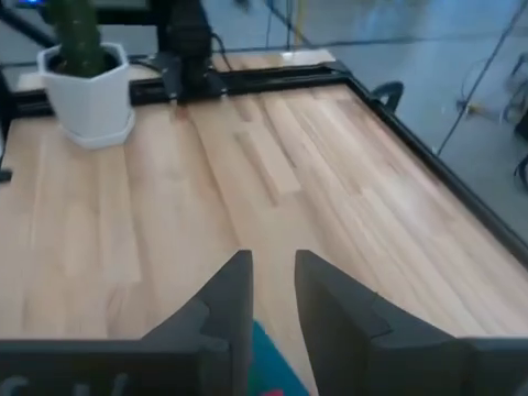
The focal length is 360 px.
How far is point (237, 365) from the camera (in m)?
0.070
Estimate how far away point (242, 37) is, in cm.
299.9
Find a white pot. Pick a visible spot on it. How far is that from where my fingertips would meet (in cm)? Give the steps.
Where the fingertips would meet: pixel (279, 260), depth ≈ 10.9 cm
White pot: pixel (89, 100), depth ≈ 55.5 cm
Ahead = object depth − fingertip depth = 55.5 − 10.9 = 44.6 cm
Right of the fingertips ≈ -25.2 cm
Down from the fingertips ≈ -17.3 cm
Distance = √(ahead² + right² + down²) = √(44.6² + (-25.2)² + (-17.3)²) = 54.1 cm
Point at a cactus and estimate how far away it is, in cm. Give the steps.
Position in the image: (83, 29)
Edges: (60, 41), (98, 32)
Span in the image = √((98 − 60)² + (41 − 32)²) = 39 px
Physical span ≈ 5.7 cm
Distance from the camera = focal length × physical span / span in the image = 360 × 5.7 / 39 = 52.6 cm
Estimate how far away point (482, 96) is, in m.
2.571
